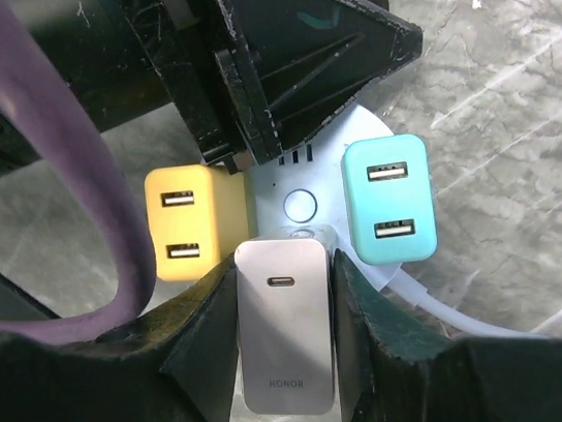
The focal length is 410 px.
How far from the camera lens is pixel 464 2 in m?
0.184

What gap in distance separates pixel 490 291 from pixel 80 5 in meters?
0.196

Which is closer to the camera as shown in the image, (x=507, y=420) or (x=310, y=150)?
(x=507, y=420)

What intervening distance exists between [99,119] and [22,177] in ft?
0.468

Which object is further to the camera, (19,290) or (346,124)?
(19,290)

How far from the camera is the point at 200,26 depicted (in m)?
0.113

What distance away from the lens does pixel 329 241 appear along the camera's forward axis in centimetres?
14.0

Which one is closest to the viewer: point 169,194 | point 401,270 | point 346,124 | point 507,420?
point 507,420

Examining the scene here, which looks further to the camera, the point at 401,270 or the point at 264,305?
the point at 401,270

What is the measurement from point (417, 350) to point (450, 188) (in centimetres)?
16.8

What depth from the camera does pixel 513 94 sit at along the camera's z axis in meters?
0.182

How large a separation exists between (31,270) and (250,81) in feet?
0.636

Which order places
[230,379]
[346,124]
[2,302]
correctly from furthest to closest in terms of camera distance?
[2,302], [346,124], [230,379]

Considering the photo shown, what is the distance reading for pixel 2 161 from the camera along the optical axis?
127mm

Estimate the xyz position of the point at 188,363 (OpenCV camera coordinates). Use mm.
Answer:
(-18, 30, 79)

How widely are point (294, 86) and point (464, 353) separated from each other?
12.4cm

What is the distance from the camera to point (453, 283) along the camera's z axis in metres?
0.192

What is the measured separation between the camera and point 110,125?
0.438ft

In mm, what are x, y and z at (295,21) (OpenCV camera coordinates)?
(5, -61, 130)

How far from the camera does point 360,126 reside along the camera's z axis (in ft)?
0.553

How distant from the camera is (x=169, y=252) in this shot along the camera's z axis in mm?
143

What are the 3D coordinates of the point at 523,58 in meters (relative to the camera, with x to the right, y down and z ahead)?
(0.112, -0.070, 0.180)

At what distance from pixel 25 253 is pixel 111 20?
0.594 feet
